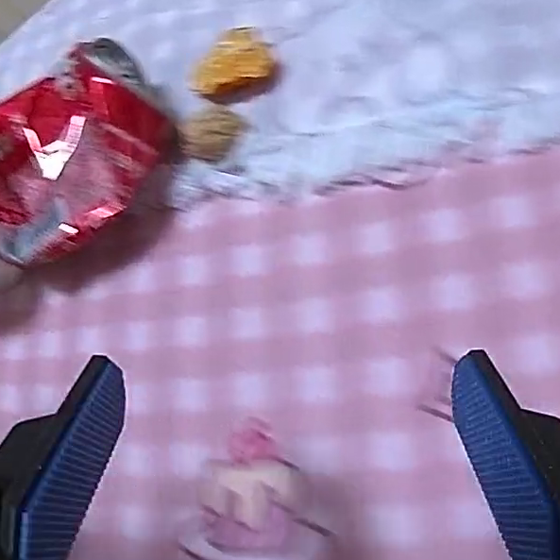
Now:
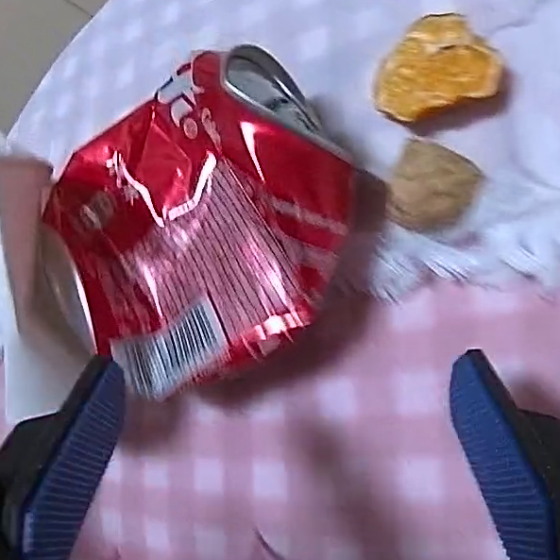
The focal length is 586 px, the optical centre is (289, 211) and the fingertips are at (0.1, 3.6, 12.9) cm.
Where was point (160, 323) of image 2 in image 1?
[30, 218]
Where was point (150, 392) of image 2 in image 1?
[14, 257]
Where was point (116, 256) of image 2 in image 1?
[8, 175]
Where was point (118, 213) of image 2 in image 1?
[14, 148]
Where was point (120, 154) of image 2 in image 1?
[21, 110]
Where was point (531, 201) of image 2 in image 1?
[278, 142]
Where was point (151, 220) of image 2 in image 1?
[35, 152]
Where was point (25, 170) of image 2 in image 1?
out of view
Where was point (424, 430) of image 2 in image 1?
[198, 297]
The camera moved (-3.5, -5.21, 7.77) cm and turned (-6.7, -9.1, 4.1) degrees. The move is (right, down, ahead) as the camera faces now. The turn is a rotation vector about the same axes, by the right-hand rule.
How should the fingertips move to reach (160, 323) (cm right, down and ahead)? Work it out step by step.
In image 1: (30, 218)
Lens distortion: noticeable, but triangulation still works here
Without the rotation = (30, 218) rotated by (6.7, 9.1, -4.1) degrees = (133, 165)
Parallax in y = 165 - 323 = -158 px
Pixels from centre = 165 - 211 = -46 px
Depth = (focal length · move down - pixels from centre · move ahead) / parallax = (586 · (-5.21) - (-46) · 7.77) / (-158) = (-3053.06 - (-357.42)) / (-158) = -2695.64 / (-158) = 17.1 cm
Right of the camera ≈ -3.9 cm
Down from the camera ≈ 3.3 cm
Offset = (right, down, depth) - fingertips = (-3.9, 3.3, 17.1) - (0.1, 3.6, 12.9) = (-4.0, -0.3, 4.2) cm
Is that point where the fingertips would close? no
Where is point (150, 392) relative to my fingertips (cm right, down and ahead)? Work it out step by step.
In image 1: (14, 257)
Lens distortion: noticeable, but triangulation still works here
Without the rotation = (14, 257) rotated by (6.7, 9.1, -4.1) degrees = (123, 203)
Parallax in y = 203 - 392 = -189 px
Pixels from centre = 203 - 211 = -8 px
Depth = (focal length · move down - pixels from centre · move ahead) / parallax = (586 · (-5.21) - (-8) · 7.77) / (-189) = (-3053.06 - (-62.16)) / (-189) = -2990.9 / (-189) = 15.8 cm
Right of the camera ≈ -4.0 cm
Down from the camera ≈ 5.2 cm
Offset = (right, down, depth) - fingertips = (-4.0, 5.2, 15.8) - (0.1, 3.6, 12.9) = (-4.1, 1.6, 2.9) cm
Is that point where the fingertips would close? no
